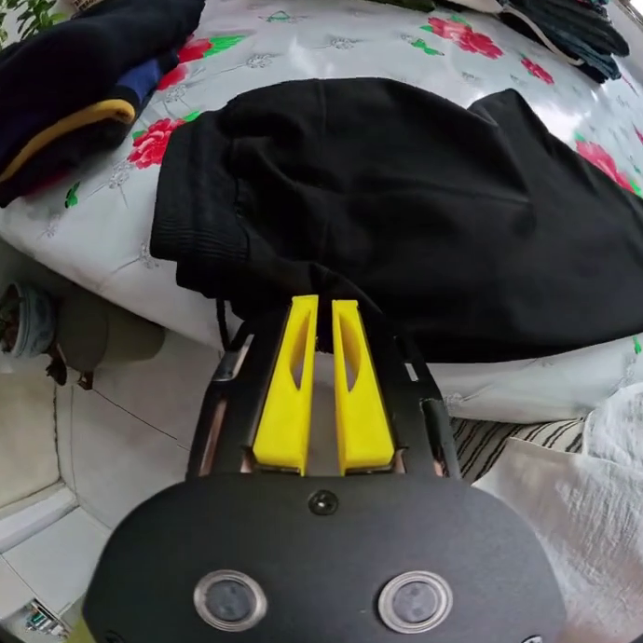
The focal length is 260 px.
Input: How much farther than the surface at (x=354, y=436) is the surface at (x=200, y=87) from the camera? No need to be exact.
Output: 0.14m farther.
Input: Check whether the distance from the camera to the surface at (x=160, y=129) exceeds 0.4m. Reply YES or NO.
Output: NO
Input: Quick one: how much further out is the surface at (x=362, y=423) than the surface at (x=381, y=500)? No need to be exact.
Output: It's 0.02m farther away.
